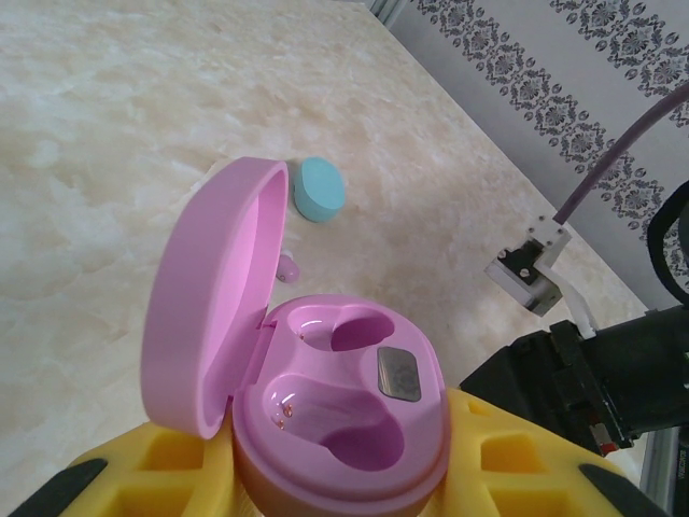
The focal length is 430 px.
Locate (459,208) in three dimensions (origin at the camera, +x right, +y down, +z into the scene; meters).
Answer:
(0.145, -0.064, 0.502)

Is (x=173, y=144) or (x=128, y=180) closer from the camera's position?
(x=128, y=180)

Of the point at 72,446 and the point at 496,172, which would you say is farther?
the point at 496,172

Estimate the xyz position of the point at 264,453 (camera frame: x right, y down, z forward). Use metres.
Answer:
(-0.011, 0.030, 0.065)

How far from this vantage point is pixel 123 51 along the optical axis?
0.364 metres

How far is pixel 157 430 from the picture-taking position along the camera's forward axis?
0.070 meters

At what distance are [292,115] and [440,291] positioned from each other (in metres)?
0.232

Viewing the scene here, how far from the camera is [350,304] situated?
10.5 cm

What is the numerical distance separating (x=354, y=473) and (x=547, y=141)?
75.2cm

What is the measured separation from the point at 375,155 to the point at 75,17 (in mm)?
303

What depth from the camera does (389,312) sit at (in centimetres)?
10.4

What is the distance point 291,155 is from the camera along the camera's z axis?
1.310ft

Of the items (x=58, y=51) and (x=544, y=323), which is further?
(x=544, y=323)

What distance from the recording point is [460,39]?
2.374 ft

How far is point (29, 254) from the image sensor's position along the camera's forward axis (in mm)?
235

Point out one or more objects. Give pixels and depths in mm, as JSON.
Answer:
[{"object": "table", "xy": [108, 162], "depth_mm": 295}, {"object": "light blue case", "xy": [320, 189], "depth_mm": 355}, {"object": "pink charging case", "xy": [345, 409], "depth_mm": 79}]

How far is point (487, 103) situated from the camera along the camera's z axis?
2.398 ft

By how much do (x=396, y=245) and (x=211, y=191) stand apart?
344 mm
